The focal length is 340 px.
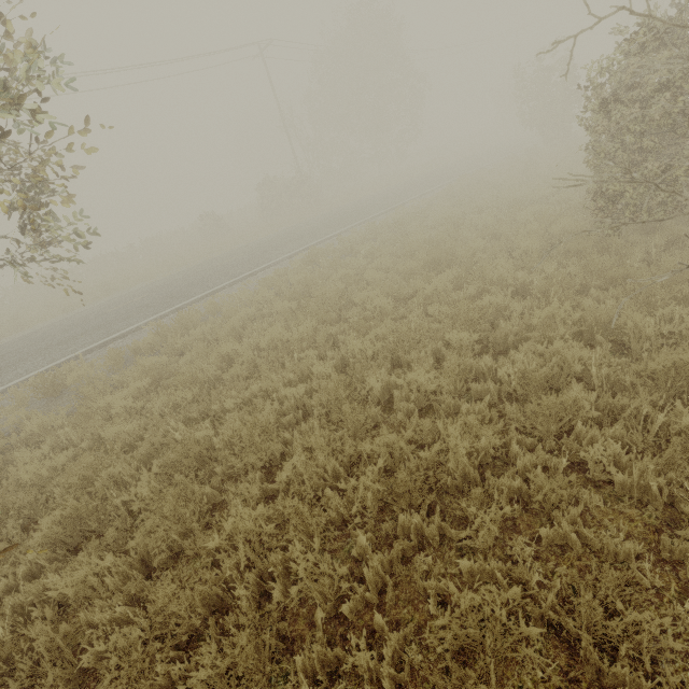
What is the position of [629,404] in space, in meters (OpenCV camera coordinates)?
(3.21, 0.67, 3.88)

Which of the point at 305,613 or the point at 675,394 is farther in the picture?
the point at 675,394

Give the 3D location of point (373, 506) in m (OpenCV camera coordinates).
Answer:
(0.30, 1.68, 3.56)

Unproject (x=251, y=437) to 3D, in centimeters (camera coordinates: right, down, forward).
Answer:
(-123, 123, 454)

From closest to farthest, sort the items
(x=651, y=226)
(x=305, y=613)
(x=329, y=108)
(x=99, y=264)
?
1. (x=305, y=613)
2. (x=651, y=226)
3. (x=99, y=264)
4. (x=329, y=108)

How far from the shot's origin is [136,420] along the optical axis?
5.96m

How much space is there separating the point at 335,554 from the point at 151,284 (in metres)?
17.3

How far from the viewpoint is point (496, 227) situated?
1019 centimetres

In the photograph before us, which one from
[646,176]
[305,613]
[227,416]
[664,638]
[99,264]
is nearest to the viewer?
[664,638]

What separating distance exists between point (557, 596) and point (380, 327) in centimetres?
432

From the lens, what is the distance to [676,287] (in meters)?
5.18

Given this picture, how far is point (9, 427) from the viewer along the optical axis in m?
7.43

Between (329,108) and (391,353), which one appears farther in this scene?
(329,108)

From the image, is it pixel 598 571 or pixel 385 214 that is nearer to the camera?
pixel 598 571

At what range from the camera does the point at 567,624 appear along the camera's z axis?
238 cm

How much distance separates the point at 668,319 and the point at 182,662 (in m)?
7.00

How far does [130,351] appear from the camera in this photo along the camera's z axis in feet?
30.0

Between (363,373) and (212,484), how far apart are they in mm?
2618

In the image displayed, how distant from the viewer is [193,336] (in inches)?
334

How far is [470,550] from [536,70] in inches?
1220

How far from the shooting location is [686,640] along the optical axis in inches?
90.4

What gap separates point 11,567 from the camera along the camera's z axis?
3.88 metres
